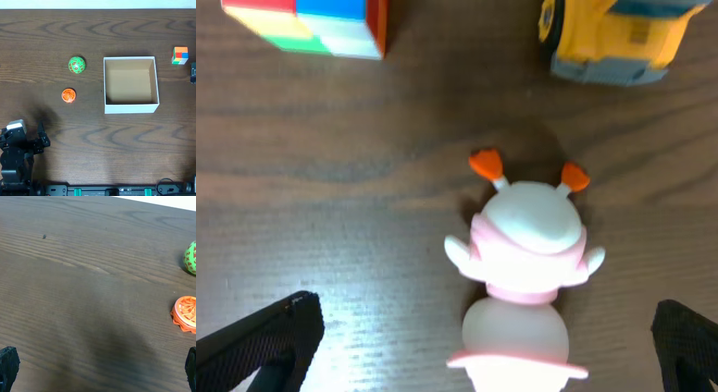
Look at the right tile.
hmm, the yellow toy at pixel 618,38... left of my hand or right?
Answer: The answer is right.
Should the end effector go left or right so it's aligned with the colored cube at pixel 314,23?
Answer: From what I can see, left.
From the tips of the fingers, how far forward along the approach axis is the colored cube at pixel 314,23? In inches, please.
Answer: About 3.0 inches, forward only.
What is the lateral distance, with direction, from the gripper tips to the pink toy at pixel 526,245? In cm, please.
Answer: Approximately 1.8 centimetres right.
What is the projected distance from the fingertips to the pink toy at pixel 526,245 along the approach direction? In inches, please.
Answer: 2.2 inches from the fingertips.
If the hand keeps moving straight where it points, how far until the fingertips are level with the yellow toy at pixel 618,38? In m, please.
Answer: 0.089 metres from the fingertips.
